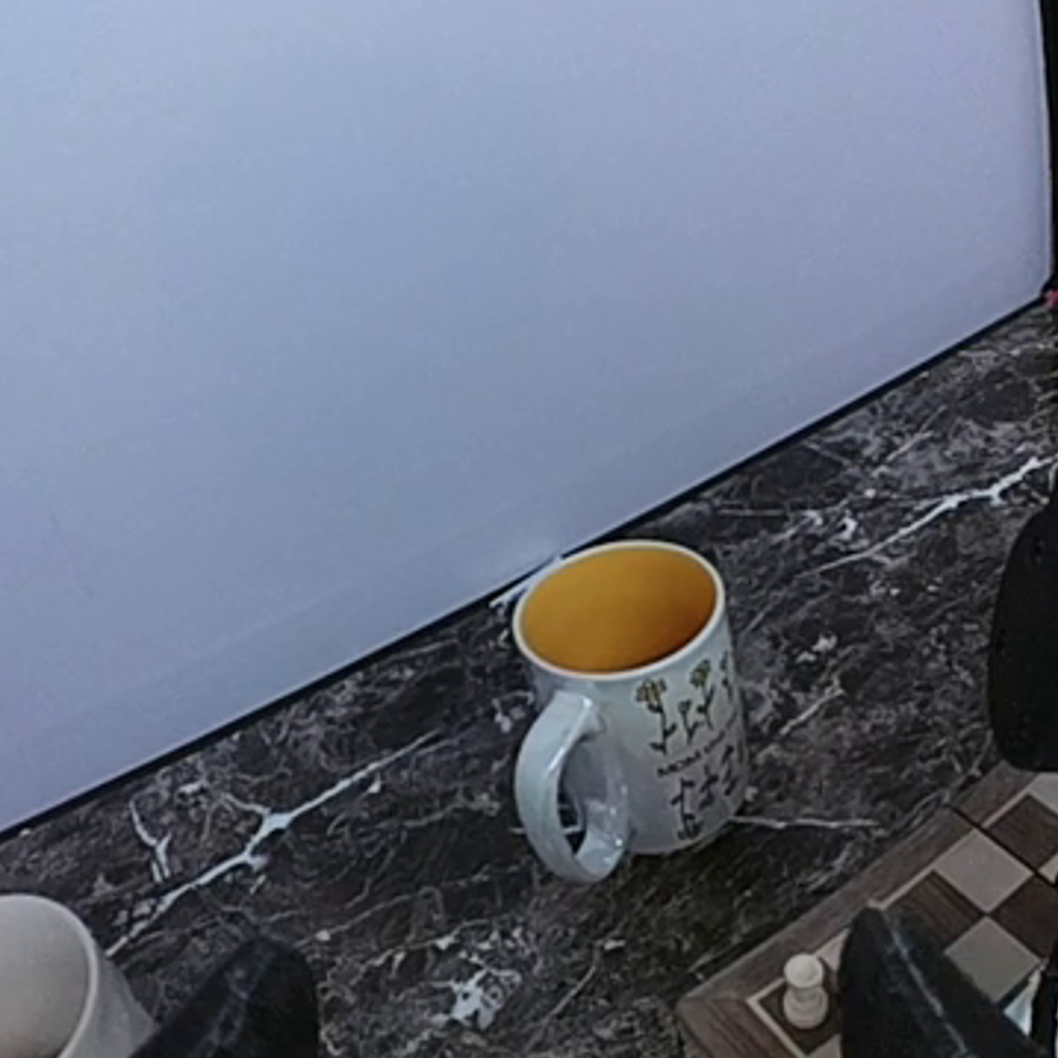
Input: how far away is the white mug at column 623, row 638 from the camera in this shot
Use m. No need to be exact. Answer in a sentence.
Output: The white mug at column 623, row 638 has a depth from the camera of 0.45 m.
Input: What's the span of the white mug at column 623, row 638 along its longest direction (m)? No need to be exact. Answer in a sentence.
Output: The overall length of the white mug at column 623, row 638 works out to 0.14 m.
